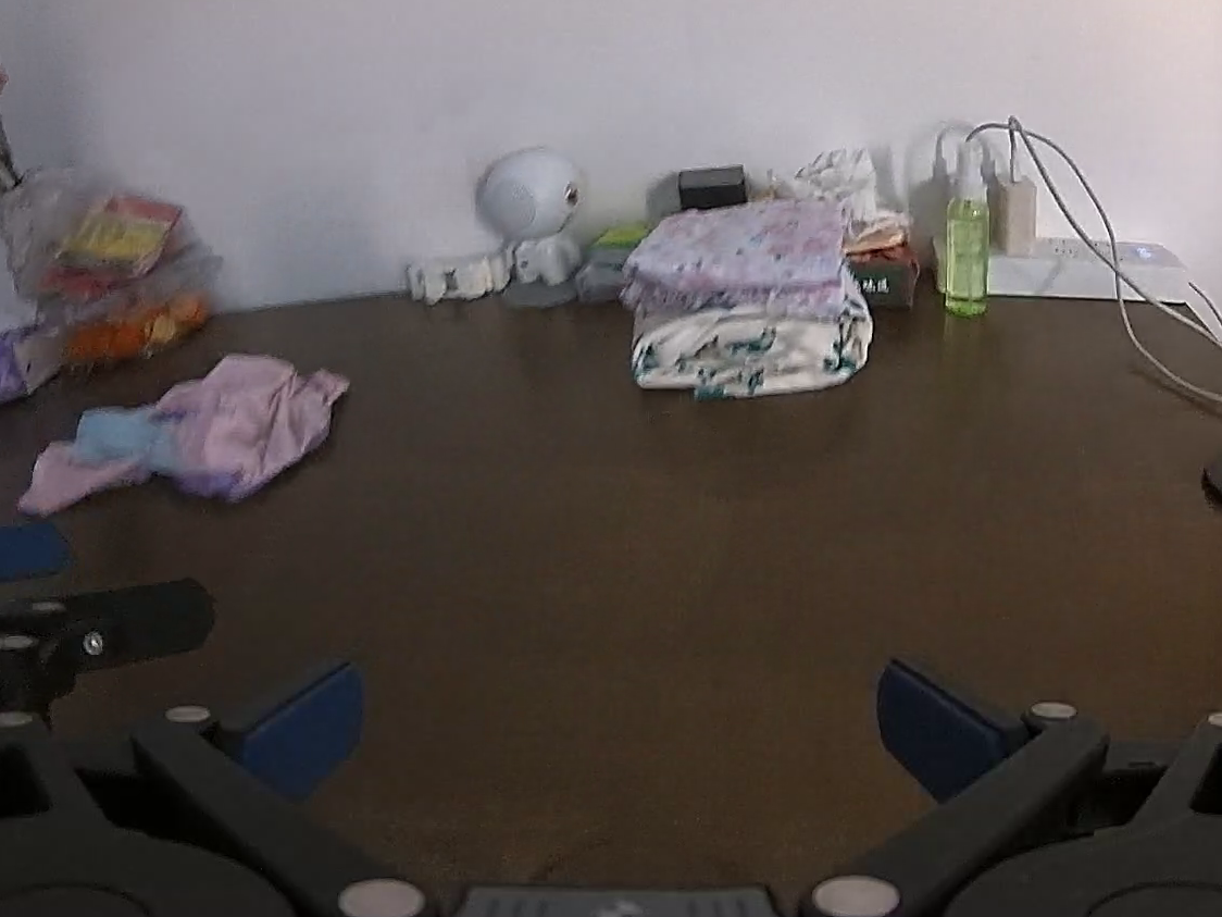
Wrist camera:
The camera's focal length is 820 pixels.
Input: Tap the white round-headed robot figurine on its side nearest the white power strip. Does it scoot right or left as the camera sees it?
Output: left
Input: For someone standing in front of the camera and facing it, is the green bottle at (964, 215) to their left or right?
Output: left
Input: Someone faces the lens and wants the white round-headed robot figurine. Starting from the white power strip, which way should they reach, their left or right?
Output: right
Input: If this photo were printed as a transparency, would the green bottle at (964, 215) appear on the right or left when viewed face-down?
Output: left
